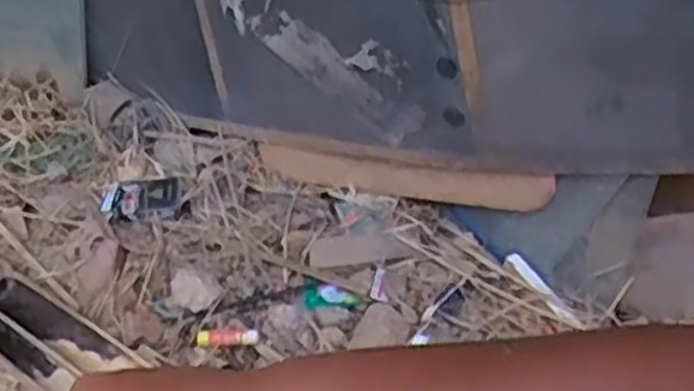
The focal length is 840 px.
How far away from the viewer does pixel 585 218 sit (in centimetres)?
96.7

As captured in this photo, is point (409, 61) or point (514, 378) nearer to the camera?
point (514, 378)

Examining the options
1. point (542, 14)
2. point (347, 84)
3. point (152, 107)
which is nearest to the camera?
point (542, 14)

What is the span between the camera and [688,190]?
0.91 meters

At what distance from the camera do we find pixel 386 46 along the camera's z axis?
0.97m

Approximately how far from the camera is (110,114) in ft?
4.43

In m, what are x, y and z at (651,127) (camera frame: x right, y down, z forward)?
(0.316, -0.070, 0.869)

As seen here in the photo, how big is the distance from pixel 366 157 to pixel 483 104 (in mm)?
198

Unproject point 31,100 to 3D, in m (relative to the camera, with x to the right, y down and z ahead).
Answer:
(-0.533, -0.161, 1.425)

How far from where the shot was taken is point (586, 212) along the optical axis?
0.96m

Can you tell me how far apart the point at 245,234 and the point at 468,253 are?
0.29 metres

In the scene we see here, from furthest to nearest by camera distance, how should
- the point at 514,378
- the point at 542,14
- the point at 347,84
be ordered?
the point at 347,84 → the point at 542,14 → the point at 514,378

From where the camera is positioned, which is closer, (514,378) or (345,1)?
(514,378)

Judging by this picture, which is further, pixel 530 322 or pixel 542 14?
pixel 530 322

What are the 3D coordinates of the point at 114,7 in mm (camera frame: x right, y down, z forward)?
(-365, -295, 1318)

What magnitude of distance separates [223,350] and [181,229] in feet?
0.64

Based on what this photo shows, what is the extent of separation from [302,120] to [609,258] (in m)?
0.44

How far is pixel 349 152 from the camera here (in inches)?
43.45

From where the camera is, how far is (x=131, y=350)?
1.02 metres

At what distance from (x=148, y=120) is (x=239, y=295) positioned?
1.278ft

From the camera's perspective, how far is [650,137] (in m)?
0.88

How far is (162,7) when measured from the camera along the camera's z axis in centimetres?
125.7

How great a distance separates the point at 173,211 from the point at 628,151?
24.01 inches
